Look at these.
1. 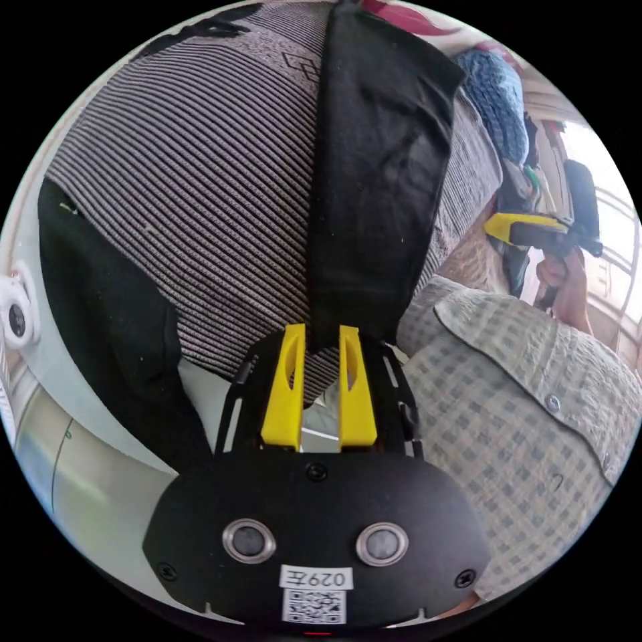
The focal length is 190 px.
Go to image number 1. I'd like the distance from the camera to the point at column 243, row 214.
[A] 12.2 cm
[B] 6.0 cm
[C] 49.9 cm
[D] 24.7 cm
A
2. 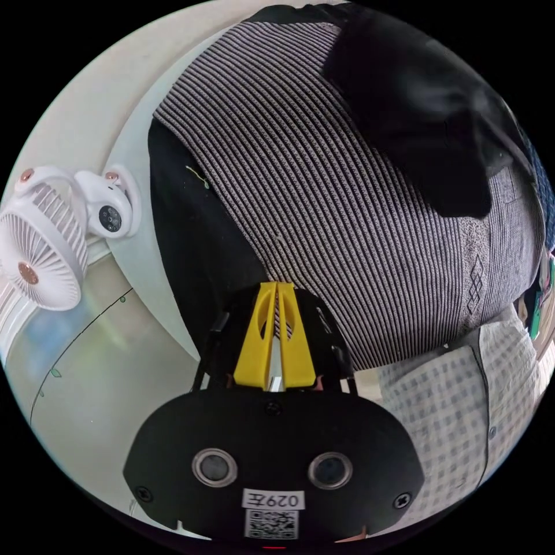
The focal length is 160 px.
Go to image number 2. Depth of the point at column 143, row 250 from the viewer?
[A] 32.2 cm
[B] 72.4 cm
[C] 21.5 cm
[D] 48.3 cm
C
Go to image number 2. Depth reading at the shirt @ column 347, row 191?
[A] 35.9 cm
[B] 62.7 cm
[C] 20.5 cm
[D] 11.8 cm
D
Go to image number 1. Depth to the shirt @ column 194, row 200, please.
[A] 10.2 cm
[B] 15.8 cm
A
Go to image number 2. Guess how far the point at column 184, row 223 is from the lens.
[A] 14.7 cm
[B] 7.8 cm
A
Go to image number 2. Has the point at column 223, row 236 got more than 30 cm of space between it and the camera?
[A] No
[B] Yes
A
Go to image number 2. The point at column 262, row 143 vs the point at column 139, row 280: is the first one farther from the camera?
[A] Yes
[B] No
B
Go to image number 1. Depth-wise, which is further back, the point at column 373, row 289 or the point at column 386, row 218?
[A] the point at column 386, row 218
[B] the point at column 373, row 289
B
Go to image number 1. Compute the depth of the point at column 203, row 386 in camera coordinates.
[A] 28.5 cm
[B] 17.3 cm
B
